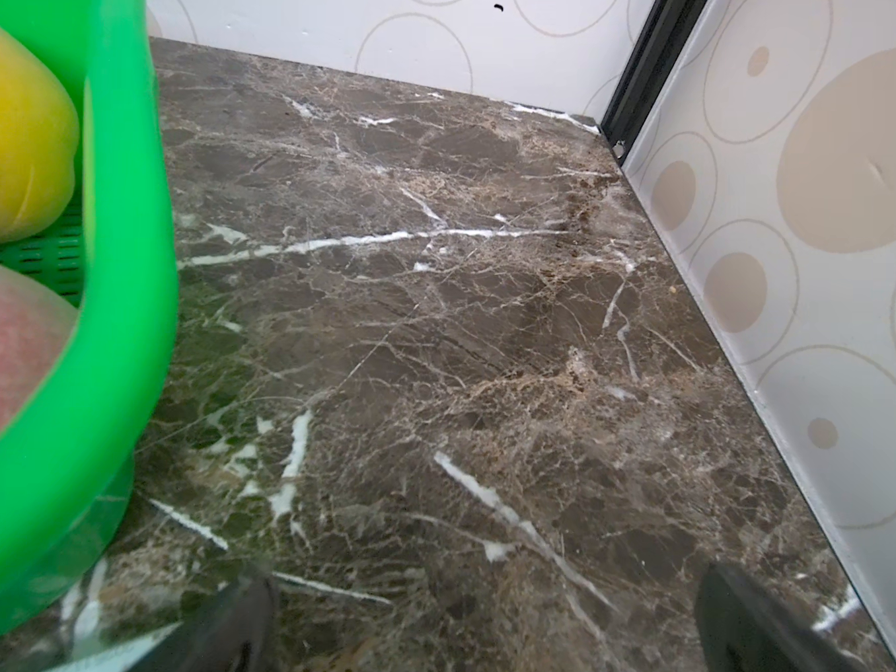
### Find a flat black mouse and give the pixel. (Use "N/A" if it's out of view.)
N/A

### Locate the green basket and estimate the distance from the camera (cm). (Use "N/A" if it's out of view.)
[133, 285], 8.2 cm

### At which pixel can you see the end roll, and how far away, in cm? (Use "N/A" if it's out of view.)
N/A

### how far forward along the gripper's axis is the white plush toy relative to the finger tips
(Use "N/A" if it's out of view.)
N/A

